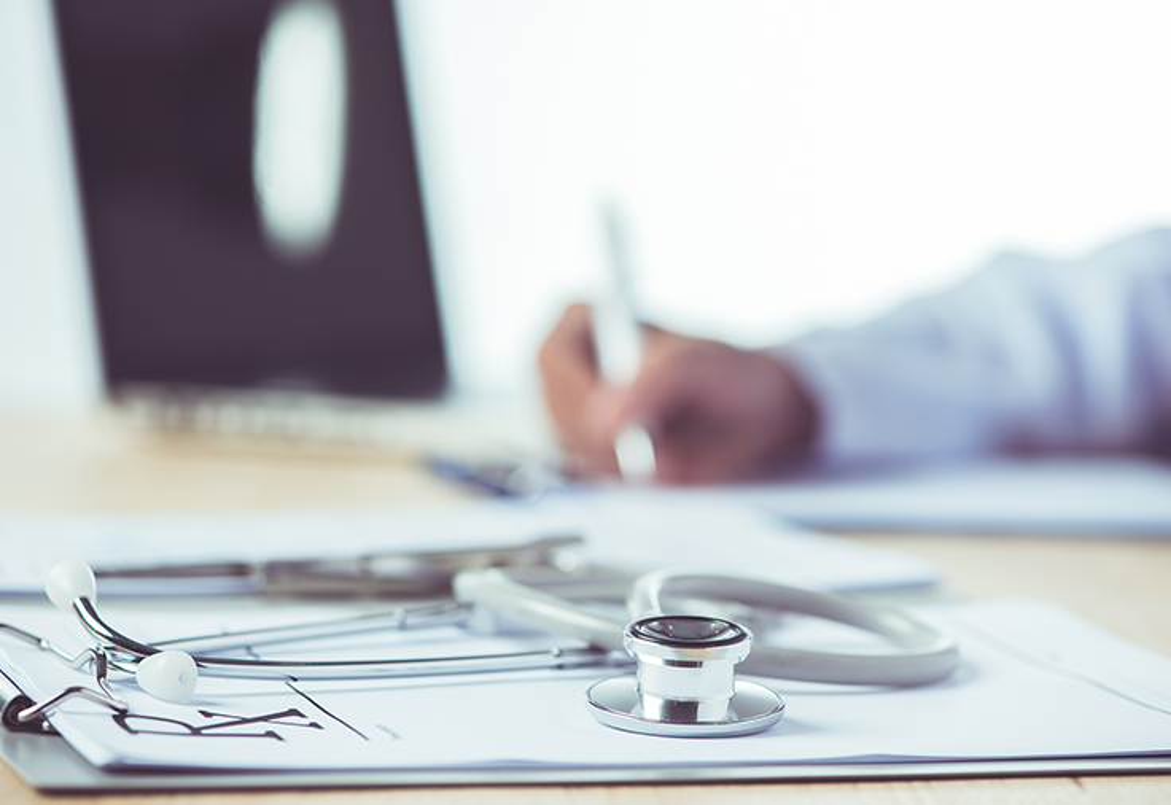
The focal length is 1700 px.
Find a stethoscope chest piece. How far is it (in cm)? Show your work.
Location: (686, 681)
Edges: (592, 686), (783, 700)
Apparent span = √((783 − 592)² + (700 − 686)²) = 192 px
True span ≈ 4.3 cm
Depth = focal length × true span ÷ apparent span = 1700 × 4.3 ÷ 192 = 38.1 cm
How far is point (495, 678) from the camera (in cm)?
41.1
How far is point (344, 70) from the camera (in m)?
1.051
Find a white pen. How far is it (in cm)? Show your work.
Location: (622, 347)
Edges: (606, 204), (635, 481)
Apparent span = √((635 − 606)² + (481 − 204)²) = 279 px
True span ≈ 12.8 cm
Depth = focal length × true span ÷ apparent span = 1700 × 12.8 ÷ 279 = 78.0 cm
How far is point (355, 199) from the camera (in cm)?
104.5
